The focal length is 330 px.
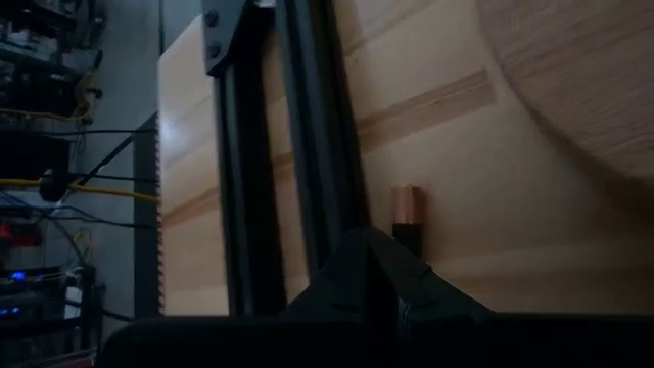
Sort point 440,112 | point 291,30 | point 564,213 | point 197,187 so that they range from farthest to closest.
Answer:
point 197,187 → point 291,30 → point 440,112 → point 564,213

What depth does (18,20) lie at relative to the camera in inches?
118.58

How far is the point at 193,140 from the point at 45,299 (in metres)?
3.40

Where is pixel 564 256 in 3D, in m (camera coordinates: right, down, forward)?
(0.065, 0.019, 0.090)

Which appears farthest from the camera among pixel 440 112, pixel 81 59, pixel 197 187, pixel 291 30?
pixel 81 59

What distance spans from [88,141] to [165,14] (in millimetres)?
1486

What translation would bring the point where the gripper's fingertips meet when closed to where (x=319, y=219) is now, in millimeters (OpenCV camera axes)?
(-14, -7, 18)

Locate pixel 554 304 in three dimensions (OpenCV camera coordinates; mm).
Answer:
(63, 33, 91)

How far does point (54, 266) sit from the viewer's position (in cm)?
290.1

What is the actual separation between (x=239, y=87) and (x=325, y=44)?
5.7 centimetres

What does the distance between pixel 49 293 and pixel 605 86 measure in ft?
11.87

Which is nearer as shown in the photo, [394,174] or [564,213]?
[564,213]

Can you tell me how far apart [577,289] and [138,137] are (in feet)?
7.99

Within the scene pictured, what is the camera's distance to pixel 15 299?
8.333 ft

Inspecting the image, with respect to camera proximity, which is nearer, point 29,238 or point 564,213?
point 564,213

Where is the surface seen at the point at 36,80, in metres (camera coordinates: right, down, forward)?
(-2.653, -0.965, 2.964)

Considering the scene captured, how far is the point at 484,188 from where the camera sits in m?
0.11

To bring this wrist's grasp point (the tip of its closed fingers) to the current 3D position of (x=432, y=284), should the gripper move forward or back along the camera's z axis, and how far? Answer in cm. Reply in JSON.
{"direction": "back", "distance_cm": 4.2}

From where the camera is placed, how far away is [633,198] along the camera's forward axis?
0.08m

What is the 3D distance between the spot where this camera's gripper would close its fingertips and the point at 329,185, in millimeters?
27

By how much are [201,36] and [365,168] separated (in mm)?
183

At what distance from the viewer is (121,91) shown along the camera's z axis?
279.2 centimetres

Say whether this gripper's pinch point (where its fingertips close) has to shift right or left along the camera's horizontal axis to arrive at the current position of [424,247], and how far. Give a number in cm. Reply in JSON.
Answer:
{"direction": "right", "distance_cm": 2.4}

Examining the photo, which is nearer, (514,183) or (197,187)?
(514,183)

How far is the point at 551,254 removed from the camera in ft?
0.30

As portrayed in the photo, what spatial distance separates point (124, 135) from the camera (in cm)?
251.8

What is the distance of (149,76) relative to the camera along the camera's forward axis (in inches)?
94.91
